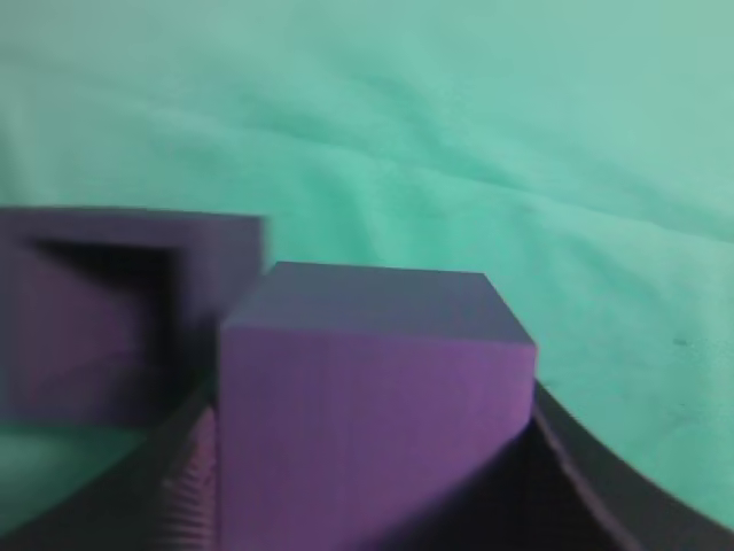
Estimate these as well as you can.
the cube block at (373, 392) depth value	98 millimeters
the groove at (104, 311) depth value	239 millimeters
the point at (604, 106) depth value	257 millimeters
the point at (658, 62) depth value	253 millimeters
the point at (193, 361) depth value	199 millimeters
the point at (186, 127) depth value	263 millimeters
